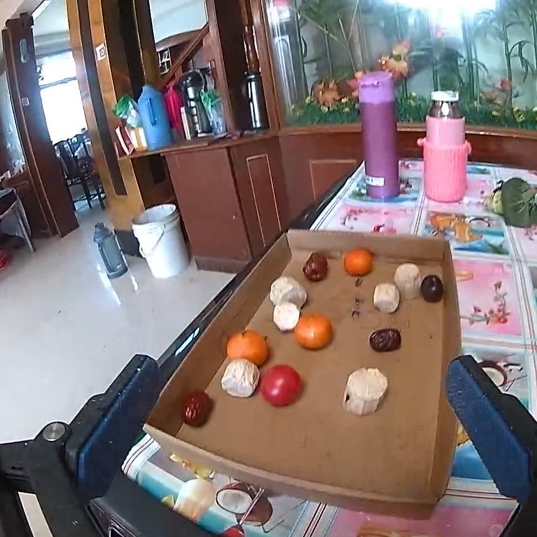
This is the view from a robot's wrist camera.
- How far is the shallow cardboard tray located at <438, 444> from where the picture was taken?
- about 195 mm
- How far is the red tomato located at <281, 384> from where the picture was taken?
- about 243 mm
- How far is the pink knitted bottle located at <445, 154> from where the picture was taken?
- about 504 mm
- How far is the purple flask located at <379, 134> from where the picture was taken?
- about 541 mm
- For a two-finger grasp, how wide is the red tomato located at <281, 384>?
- about 32 mm
